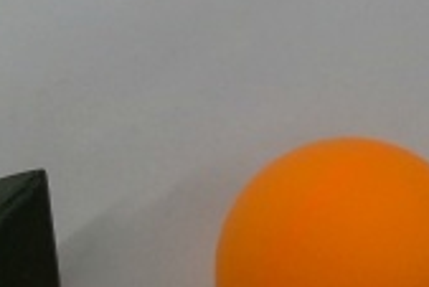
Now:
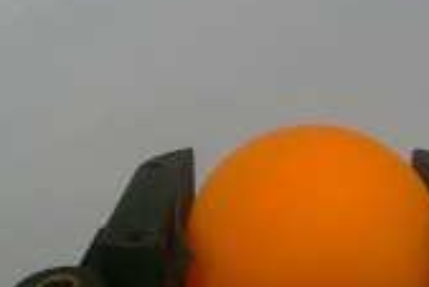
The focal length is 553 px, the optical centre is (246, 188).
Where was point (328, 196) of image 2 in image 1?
moved
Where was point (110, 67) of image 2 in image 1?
[274, 59]
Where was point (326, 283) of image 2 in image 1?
moved
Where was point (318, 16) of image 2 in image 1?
out of view
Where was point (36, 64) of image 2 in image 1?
[149, 51]
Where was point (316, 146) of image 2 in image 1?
moved
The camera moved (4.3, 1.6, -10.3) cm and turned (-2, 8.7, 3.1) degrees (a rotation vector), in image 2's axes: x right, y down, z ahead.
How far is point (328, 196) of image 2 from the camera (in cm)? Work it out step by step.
Same point in image 1: it moved, so can't triangulate
Depth: about 8.2 cm
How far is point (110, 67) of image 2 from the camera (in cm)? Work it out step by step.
Same point in image 1: (274, 59)
Lens distortion: small
With the camera's turn undone = (274, 59) rotated by (2, -8.7, -3.1) degrees = (182, 39)
Parallax in x = 182 - 110 = 72 px
Pixels from centre = 182 - 246 = -64 px
Depth = (focal length * move right - pixels from centre * move ahead) / parallax = (553 * 4.3 - (-64) * (-10.3)) / 72 = (2377.9 - 659.2) / 72 = 1718.7 / 72 = 23.9 cm
